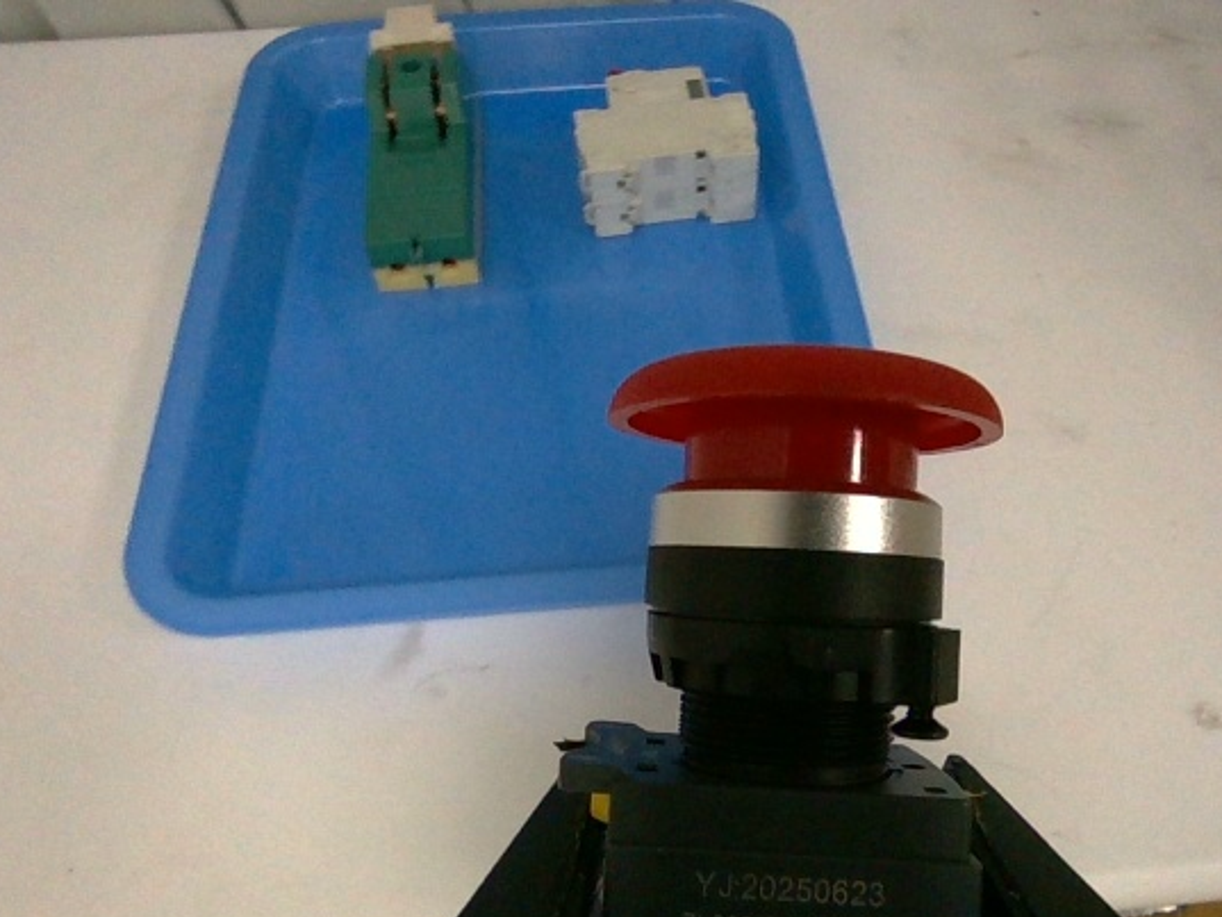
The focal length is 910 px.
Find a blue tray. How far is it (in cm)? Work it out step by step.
Position in the image: (374, 456)
Endpoints: (178, 337), (854, 283)
Apparent size = √((854 − 178)² + (337 − 283)²) = 678 px
Actual size ≈ 26.0 cm
Distance from the camera = focal length × actual size ÷ apparent size = 910 × 26.0 ÷ 678 = 34.9 cm
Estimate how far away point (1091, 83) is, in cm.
46.3
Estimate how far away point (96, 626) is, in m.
0.320
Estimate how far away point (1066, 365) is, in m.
0.373
